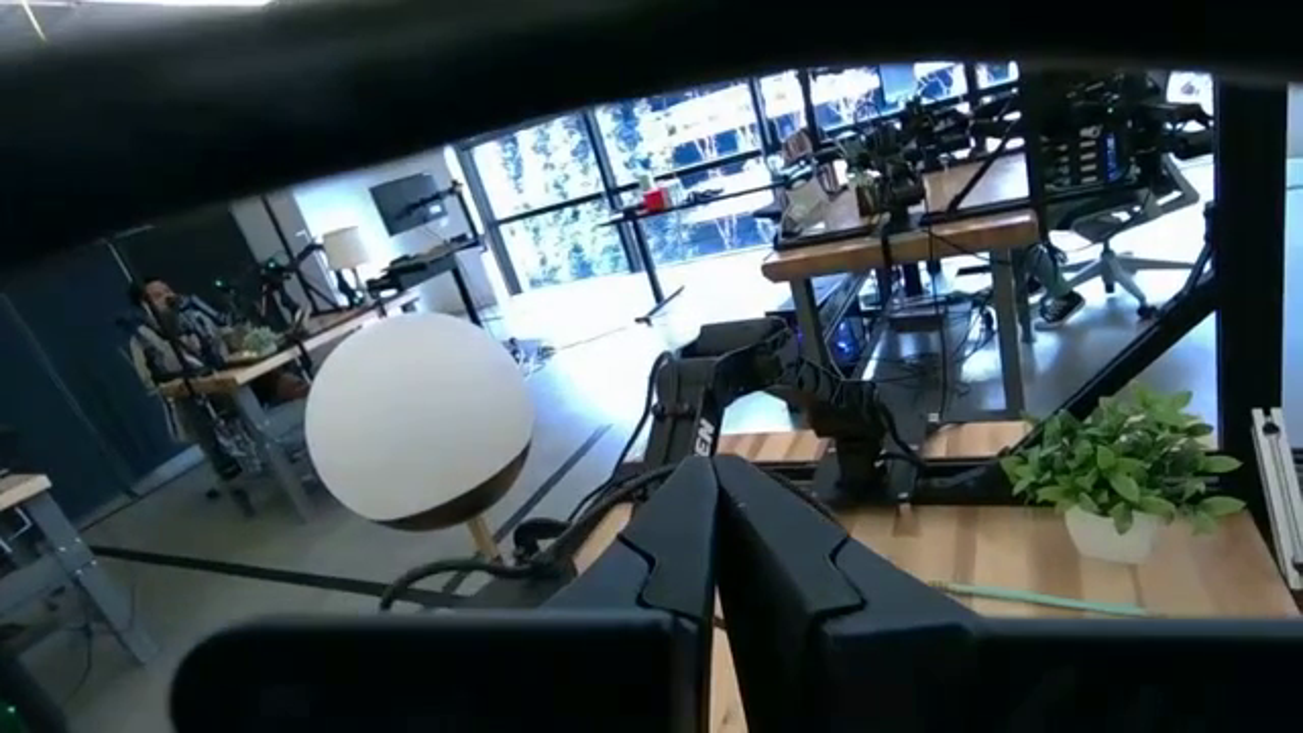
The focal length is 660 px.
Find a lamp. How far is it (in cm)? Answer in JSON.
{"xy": [418, 426], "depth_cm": 55.8}
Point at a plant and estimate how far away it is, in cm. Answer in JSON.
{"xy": [1130, 469], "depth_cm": 54.1}
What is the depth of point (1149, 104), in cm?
166.0
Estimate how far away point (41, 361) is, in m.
3.823
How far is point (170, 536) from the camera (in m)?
3.709
